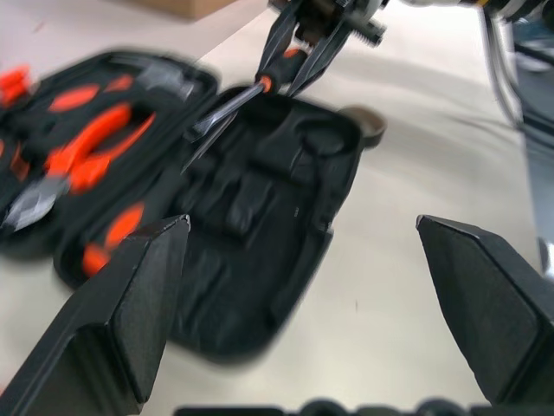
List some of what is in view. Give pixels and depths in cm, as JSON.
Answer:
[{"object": "black moulded-plastic tool case", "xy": [250, 225], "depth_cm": 23.1}]

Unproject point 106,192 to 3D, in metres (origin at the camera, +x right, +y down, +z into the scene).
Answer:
(-0.111, -0.010, 0.221)

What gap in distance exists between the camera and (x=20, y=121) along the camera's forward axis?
255mm

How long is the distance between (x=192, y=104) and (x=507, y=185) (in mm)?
292

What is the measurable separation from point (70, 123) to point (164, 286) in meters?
0.235

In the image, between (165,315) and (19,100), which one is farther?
(19,100)

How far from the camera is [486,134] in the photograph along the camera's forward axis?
359 millimetres

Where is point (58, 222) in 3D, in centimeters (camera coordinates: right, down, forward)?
(-13.3, 0.8, 20.6)

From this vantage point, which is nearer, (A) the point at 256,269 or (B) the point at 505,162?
(A) the point at 256,269

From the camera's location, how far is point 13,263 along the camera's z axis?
205 mm

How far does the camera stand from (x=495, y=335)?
6.9 cm

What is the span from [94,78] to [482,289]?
350 millimetres

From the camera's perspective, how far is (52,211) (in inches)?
8.36

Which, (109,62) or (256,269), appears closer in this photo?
(256,269)

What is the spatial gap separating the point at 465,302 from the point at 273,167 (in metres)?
0.203

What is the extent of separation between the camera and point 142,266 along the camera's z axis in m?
0.071

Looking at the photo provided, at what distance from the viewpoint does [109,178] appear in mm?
230

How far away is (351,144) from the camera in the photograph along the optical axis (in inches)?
11.61
